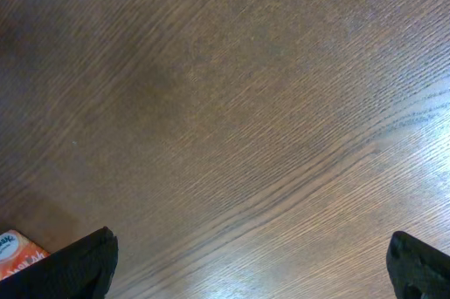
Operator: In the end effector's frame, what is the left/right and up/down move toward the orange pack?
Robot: 234 mm to the left and 142 mm down.
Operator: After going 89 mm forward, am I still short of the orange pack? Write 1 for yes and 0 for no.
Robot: 1
